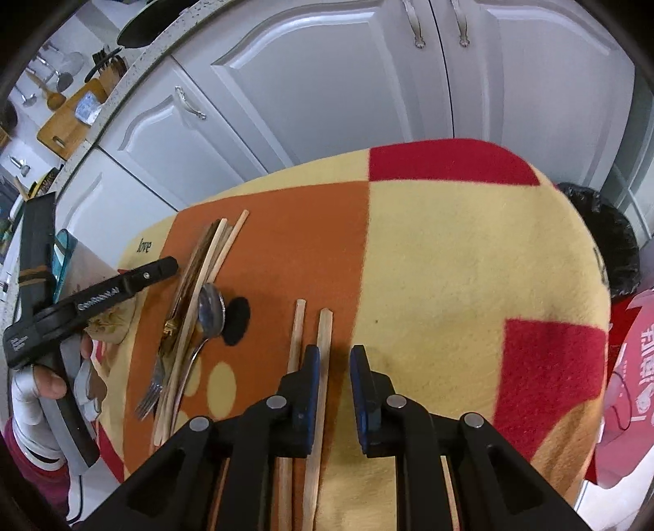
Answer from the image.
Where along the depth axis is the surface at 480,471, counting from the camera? 1.7 in
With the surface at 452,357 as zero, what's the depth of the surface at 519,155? 9.9 in
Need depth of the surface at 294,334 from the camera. 6.0 in
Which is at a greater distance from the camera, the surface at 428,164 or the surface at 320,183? The surface at 320,183
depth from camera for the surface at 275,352 6.1 in
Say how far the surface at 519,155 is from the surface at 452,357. 21.1 in
